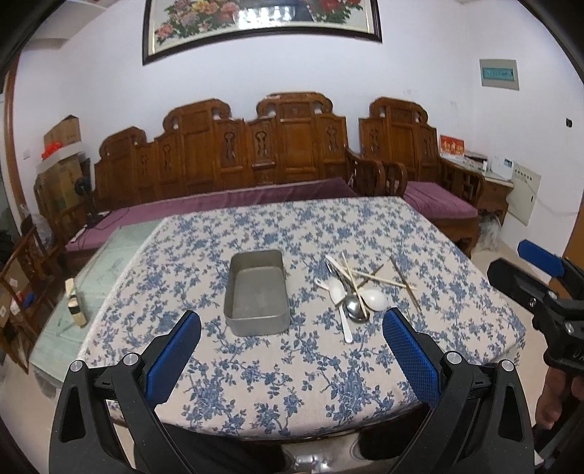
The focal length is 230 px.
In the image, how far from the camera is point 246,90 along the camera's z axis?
1249mm

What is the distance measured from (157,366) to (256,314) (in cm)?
38.7

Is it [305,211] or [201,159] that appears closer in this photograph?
[305,211]

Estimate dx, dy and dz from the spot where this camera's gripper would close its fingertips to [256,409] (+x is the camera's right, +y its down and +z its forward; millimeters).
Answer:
(-53, 211, 144)

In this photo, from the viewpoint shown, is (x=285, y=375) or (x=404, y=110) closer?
(x=285, y=375)

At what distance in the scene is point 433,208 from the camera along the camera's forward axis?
41.04 inches

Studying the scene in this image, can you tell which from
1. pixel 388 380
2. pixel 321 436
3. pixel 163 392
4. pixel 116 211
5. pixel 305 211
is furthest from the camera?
pixel 116 211

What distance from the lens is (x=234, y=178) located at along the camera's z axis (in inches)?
57.31

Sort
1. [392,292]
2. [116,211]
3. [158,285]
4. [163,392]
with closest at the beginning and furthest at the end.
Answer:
1. [163,392]
2. [392,292]
3. [158,285]
4. [116,211]

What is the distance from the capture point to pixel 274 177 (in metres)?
1.471

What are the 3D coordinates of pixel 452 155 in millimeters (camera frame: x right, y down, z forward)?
(1360, -783, 1423)

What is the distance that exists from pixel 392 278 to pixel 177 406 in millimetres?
534

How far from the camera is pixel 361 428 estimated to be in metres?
0.268

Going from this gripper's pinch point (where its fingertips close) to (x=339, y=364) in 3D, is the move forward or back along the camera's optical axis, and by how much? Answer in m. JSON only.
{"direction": "forward", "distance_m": 0.208}

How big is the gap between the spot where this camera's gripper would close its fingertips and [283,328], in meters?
0.290

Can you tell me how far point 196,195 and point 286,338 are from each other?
4.453ft

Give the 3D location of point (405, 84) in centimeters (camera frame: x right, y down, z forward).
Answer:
(87.3, -125.8, 121.8)

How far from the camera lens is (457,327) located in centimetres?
35.9

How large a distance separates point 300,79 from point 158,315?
1.583 meters

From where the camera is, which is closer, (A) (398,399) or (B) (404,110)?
(A) (398,399)

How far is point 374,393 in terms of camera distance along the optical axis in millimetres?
284

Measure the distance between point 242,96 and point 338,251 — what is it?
1.329 metres

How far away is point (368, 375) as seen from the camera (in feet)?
1.032

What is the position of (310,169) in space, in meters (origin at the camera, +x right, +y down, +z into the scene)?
(0.130, -0.540, 1.469)

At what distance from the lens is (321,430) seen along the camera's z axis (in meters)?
0.255

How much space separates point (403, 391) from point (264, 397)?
226 millimetres

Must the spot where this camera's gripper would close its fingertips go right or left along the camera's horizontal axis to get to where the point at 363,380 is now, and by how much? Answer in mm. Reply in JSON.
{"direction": "right", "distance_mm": 118}
